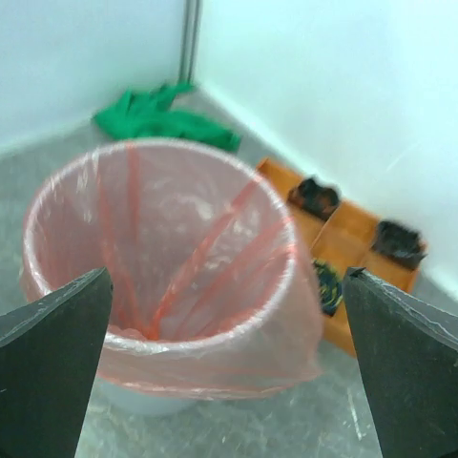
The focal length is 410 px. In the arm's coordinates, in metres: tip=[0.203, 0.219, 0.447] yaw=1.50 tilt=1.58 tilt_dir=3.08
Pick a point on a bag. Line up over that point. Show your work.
Bag: pixel (162, 239)
Spot straight below the gripper: below the image
Error right in the image: about -0.037 m
Error up in the image: about 0.239 m
Image right, in the arm's axes = (cos(yaw), sin(yaw)) = (cos(1.50), sin(1.50)) = (0.071, 0.997)
Image up, in the arm's axes = (-sin(yaw), cos(yaw)) = (-0.997, 0.071)
Move = error right * image right + error up * image up = -0.037 * (0.071, 0.997) + 0.239 * (-0.997, 0.071) = (-0.241, -0.020) m
New position = tip + move = (0.203, 0.219) + (-0.241, -0.020) = (-0.038, 0.199) m
Distance to move = sqrt((-0.241)^2 + (-0.020)^2) = 0.242 m
Already lined up (within 0.02 m)? 0.242 >= 0.02, so no
